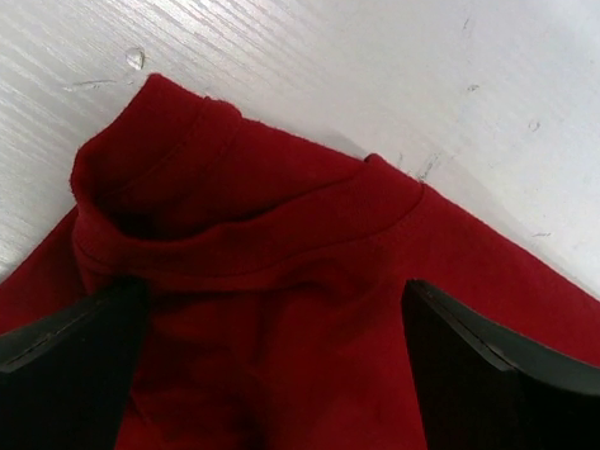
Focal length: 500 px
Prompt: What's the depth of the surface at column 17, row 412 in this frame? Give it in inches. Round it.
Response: The depth of the surface at column 17, row 412 is 3 inches.

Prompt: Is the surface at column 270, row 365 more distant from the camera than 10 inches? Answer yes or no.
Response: no

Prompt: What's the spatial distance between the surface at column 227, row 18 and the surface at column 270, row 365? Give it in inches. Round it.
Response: The surface at column 270, row 365 lies at a distance from the surface at column 227, row 18 of about 4 inches.

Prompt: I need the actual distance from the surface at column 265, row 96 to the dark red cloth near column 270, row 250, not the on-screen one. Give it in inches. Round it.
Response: The distance of the surface at column 265, row 96 from the dark red cloth near column 270, row 250 is about 2 inches.

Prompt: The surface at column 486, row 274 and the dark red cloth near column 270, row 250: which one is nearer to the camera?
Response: Of the dark red cloth near column 270, row 250 and the surface at column 486, row 274, the one nearer the lens is the dark red cloth near column 270, row 250.

